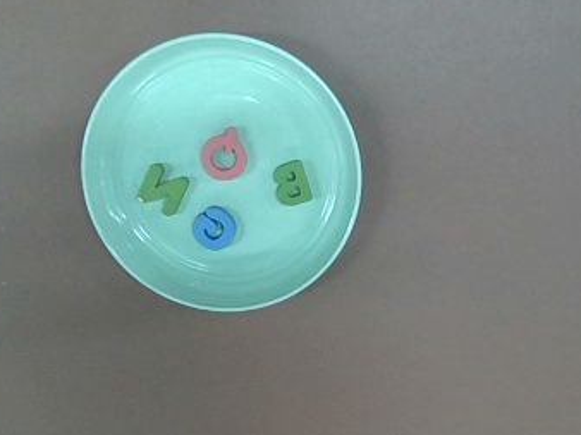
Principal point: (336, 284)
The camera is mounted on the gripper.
Compute the position of the green letter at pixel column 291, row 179 relative to the camera in centimeters. Axis convention: x forward, y right, z up.
Answer:
(48.7, -3.2, 7.7)
